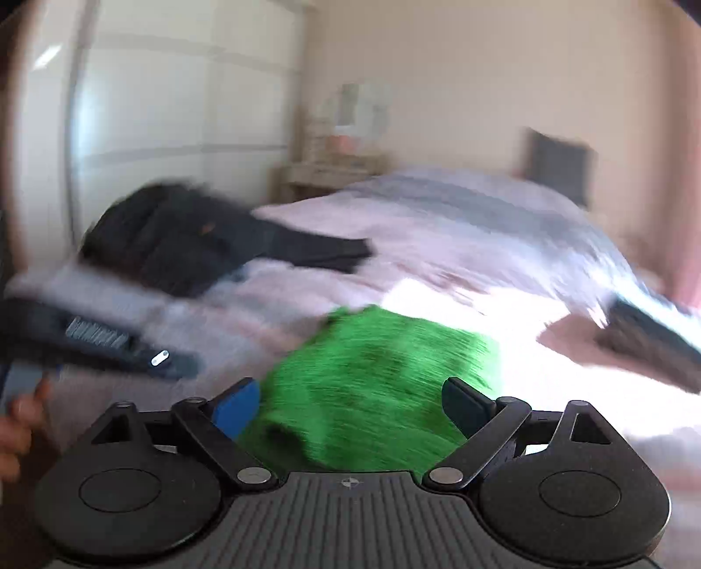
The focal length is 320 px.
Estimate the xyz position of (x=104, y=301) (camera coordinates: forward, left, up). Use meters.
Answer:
(0.383, 0.352, 0.010)

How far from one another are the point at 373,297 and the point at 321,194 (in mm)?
1777

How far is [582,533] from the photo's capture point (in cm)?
3.5

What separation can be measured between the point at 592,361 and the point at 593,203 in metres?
1.70

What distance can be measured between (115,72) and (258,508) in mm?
1830

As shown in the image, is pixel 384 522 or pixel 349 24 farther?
pixel 349 24

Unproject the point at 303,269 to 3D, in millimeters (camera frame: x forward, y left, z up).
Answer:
(607, 84, 71)

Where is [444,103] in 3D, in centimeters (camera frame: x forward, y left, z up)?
(173.8, -60.2, 129.1)

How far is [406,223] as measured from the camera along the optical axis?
1.04 meters

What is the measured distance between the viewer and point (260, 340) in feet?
1.13

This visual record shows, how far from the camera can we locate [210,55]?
1378mm

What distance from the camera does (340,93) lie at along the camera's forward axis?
198.5 cm

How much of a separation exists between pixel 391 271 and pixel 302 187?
174.6cm

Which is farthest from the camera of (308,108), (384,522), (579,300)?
(308,108)

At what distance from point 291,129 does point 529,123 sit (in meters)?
1.69

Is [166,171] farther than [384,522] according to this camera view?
Yes

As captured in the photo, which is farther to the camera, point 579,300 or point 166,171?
point 166,171

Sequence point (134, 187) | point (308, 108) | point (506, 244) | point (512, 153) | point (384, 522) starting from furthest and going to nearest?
point (308, 108), point (512, 153), point (134, 187), point (506, 244), point (384, 522)

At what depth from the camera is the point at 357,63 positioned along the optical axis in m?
1.85

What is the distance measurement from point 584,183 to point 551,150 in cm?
26.8

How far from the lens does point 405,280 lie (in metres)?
0.62

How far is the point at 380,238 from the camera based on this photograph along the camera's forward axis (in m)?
0.85

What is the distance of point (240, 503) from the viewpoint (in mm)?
50
